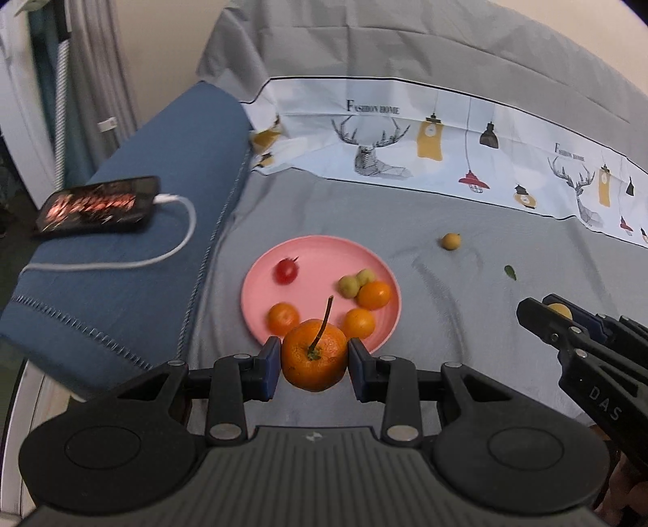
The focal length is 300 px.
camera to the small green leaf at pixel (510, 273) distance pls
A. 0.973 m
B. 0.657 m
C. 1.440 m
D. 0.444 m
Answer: D
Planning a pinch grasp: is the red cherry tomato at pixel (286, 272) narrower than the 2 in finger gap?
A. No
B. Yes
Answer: B
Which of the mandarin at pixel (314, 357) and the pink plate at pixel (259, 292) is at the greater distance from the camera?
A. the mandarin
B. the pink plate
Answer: B
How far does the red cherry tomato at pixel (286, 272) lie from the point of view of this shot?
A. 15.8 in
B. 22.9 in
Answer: A
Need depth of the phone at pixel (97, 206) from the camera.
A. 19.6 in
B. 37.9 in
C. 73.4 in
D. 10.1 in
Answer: D
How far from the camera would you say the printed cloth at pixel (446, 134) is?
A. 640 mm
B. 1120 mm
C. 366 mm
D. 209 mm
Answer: A
